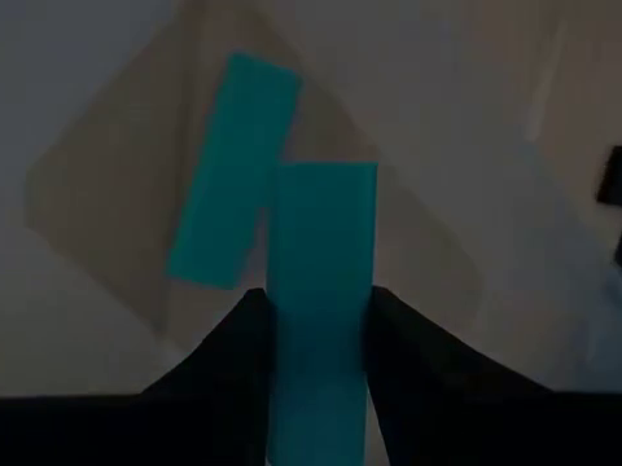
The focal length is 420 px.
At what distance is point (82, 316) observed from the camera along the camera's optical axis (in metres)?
0.146

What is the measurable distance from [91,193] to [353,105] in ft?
0.325

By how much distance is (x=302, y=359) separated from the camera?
9.1 centimetres

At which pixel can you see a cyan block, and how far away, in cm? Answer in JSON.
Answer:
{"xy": [322, 285], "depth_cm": 9.0}

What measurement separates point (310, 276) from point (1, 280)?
0.385 ft

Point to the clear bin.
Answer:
(93, 194)

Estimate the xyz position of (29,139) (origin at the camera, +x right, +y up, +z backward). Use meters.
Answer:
(-0.093, 0.031, -0.130)

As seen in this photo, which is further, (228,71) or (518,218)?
(518,218)

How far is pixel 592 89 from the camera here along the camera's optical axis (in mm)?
184

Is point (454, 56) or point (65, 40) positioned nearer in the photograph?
point (65, 40)

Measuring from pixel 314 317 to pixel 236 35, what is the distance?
0.103 meters

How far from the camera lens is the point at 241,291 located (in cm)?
16.0

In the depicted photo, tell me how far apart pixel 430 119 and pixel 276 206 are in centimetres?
10.3

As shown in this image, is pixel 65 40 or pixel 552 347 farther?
pixel 552 347

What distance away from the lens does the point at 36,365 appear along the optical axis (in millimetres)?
146

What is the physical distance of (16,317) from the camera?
0.140 m

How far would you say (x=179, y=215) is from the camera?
14.9 centimetres

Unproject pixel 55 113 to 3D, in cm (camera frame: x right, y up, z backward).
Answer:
(-8.4, 4.0, -13.1)

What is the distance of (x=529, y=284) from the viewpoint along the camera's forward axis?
0.197 metres
